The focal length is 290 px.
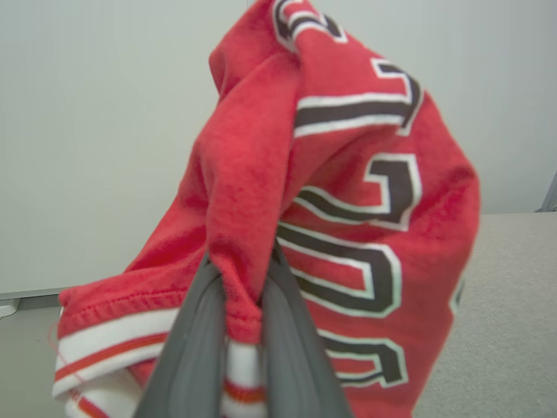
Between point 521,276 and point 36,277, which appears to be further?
point 36,277

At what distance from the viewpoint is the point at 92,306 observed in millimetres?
91

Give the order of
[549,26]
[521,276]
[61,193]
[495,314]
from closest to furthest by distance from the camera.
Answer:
[495,314] < [521,276] < [61,193] < [549,26]

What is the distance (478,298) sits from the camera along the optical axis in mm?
355

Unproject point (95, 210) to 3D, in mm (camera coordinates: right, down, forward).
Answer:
(-458, 4, 663)

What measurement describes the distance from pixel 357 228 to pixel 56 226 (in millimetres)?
804

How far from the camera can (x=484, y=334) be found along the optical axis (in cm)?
30.5

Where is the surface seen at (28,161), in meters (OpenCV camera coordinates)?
(-0.567, -0.109, 0.575)

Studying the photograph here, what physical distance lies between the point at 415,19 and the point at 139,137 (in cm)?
71.2

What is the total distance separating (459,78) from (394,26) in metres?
0.243

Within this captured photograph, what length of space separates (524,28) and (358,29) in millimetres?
487

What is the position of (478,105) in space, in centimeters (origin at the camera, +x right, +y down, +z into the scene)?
(56.2, -29.2, 84.1)

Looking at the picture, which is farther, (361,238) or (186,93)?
(186,93)

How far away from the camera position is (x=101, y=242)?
27.54 inches

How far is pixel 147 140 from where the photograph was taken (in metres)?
0.636

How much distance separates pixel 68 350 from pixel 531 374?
1.184 ft

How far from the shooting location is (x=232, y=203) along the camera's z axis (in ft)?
0.251

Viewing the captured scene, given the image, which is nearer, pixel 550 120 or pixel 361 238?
pixel 361 238

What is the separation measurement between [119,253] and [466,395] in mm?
759

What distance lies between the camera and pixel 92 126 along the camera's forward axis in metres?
0.590

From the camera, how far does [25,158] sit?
0.571 meters

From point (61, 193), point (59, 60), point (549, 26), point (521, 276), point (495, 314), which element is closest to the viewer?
point (495, 314)

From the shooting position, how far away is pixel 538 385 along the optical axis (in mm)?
255
